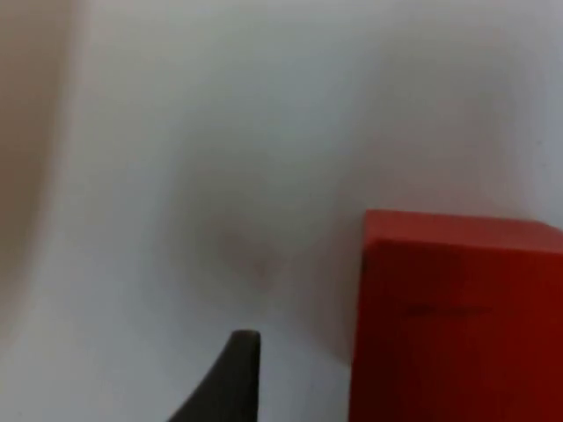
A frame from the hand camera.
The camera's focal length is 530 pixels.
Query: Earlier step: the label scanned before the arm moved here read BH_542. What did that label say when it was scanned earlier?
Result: BH_542
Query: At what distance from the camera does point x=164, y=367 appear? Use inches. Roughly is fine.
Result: That's 7 inches.
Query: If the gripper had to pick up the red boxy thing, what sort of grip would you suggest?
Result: Gently, by two opposite sides
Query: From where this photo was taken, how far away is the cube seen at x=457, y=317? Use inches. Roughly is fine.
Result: About 4 inches from the camera.
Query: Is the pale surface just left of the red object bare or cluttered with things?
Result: Mostly bare
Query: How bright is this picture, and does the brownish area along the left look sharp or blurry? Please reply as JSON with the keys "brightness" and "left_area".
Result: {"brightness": "dim", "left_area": "blurry"}
